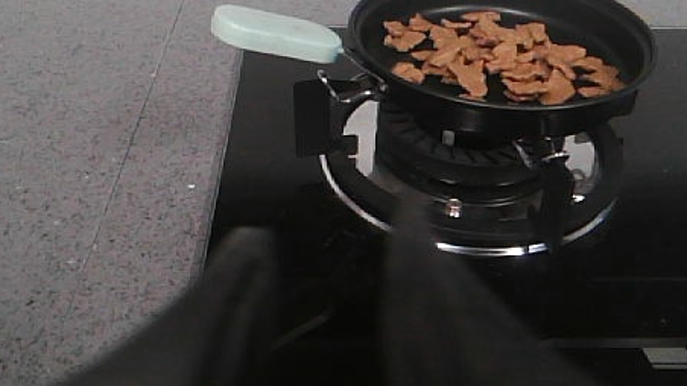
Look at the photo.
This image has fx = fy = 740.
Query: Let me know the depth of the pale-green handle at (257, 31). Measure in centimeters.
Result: 34.0 centimeters
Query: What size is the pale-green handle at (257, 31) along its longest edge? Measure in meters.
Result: 0.063 meters
